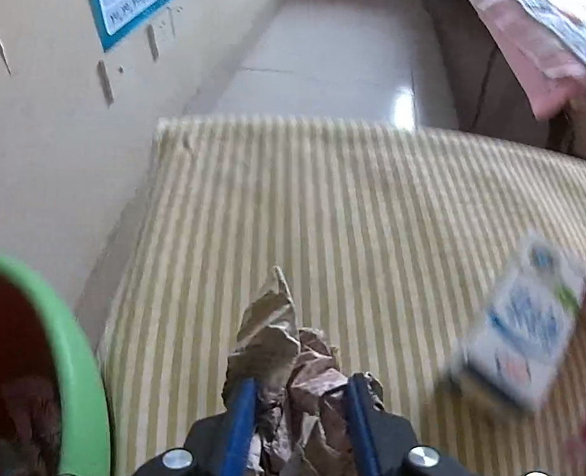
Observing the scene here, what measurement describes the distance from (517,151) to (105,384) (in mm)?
390

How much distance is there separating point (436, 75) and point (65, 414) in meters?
1.49

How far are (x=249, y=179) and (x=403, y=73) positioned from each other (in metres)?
1.23

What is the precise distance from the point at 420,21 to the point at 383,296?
1.91 m

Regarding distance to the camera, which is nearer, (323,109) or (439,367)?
(439,367)

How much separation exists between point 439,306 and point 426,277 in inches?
0.86

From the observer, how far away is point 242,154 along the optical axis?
29.1 centimetres

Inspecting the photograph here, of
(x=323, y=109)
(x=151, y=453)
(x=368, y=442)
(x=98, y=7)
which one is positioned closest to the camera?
(x=368, y=442)

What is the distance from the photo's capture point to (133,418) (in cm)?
17.3

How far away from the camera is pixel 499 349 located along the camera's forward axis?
0.17m

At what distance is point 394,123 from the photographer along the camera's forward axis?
108.2 cm

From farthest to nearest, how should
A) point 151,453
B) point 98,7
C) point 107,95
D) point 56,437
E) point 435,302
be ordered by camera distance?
point 107,95 → point 98,7 → point 56,437 → point 435,302 → point 151,453

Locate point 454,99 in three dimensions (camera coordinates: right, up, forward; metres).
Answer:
(0.509, 0.460, 1.101)

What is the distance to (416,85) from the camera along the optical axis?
1230 mm

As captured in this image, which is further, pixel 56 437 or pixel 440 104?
pixel 440 104

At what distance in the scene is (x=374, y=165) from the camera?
0.29 metres

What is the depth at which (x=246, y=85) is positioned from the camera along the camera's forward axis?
116.1cm

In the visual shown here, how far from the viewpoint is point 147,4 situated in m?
0.61

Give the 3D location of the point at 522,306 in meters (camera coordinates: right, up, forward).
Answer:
(0.126, -0.034, 0.181)

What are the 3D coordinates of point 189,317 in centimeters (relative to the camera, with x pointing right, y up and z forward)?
(-6.0, -4.5, 21.1)

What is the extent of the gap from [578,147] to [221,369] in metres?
0.66

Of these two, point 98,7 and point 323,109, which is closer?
point 98,7

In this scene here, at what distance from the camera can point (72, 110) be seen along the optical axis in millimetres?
497
